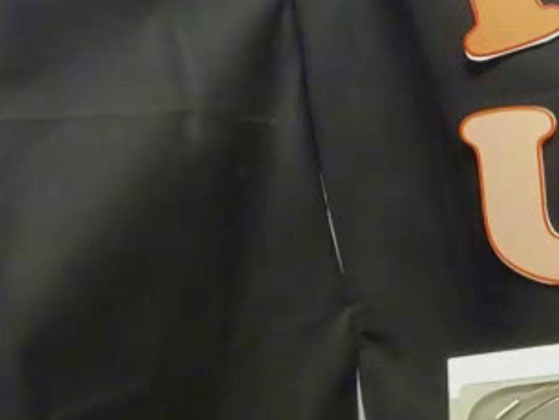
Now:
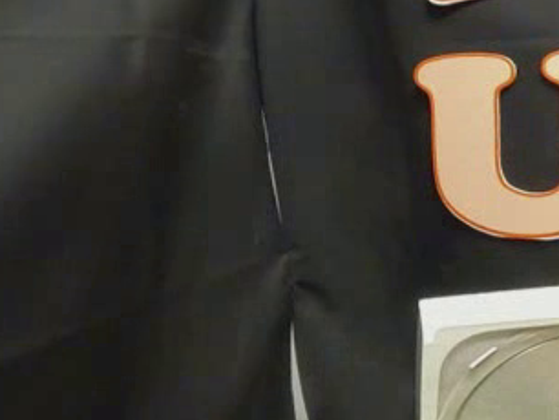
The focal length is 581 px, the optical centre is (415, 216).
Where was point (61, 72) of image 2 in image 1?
[123, 147]
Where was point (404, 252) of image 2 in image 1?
[463, 302]
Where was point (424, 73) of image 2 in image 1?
[469, 130]
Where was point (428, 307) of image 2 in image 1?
[455, 366]
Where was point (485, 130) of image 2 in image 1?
[530, 182]
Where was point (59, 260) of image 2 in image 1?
[132, 320]
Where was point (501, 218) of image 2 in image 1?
[551, 266]
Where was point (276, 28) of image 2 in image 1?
[327, 89]
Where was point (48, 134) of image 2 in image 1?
[115, 205]
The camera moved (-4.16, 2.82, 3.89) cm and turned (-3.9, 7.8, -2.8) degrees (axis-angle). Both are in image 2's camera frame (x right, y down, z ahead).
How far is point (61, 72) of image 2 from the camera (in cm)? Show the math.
Same point in image 1: (123, 147)
Lens distortion: too large to triangulate
Depth ≈ 59.8 cm
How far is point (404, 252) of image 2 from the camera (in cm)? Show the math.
Same point in image 1: (463, 302)
Lens distortion: too large to triangulate
Depth ≈ 97.3 cm
